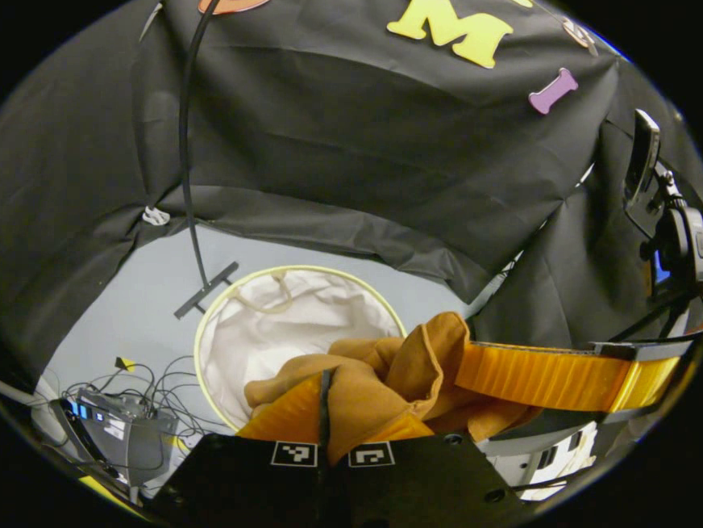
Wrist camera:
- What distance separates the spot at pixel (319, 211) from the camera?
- 1002 mm.
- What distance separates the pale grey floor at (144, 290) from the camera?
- 841 mm.
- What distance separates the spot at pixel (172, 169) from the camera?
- 756 mm.
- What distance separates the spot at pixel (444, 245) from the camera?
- 1102 mm.
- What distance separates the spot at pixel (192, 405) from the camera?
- 688 mm.
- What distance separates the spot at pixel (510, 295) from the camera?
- 931 mm.
